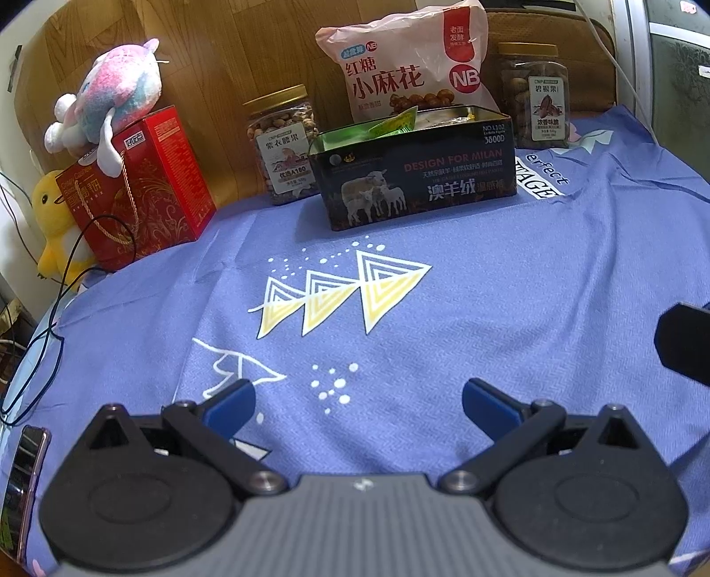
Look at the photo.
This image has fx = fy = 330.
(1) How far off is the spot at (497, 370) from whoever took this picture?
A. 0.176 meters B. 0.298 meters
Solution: A
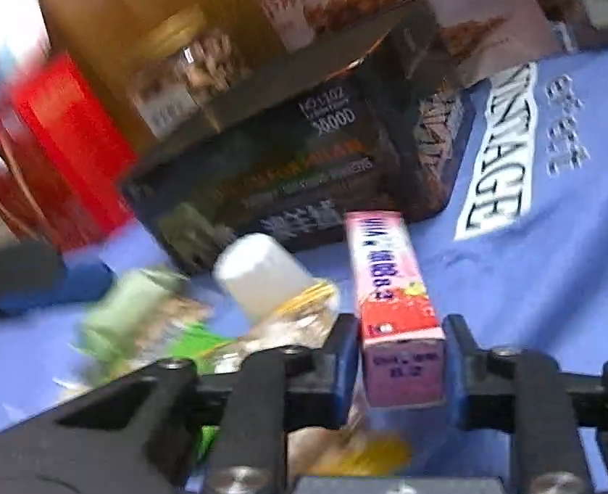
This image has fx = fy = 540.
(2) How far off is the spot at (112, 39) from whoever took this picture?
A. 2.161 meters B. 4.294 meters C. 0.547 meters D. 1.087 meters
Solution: C
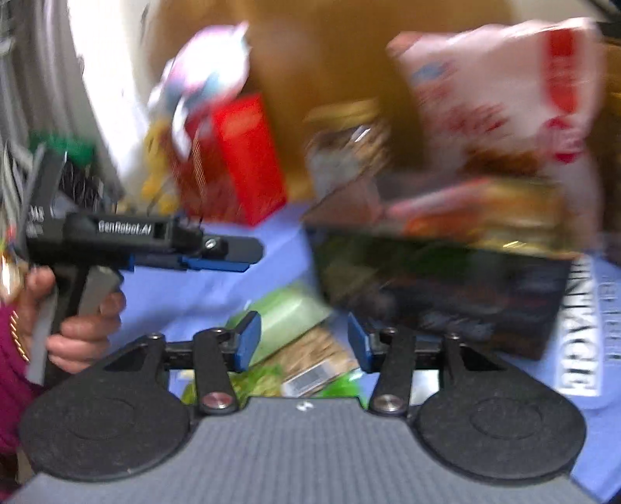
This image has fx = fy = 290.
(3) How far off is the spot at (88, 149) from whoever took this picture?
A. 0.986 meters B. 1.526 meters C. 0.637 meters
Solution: C
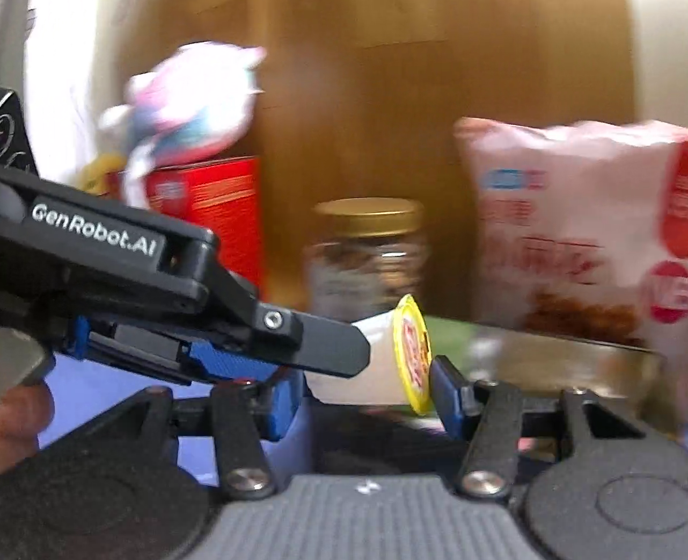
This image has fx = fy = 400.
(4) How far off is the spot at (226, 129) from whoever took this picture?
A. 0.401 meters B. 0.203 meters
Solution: A
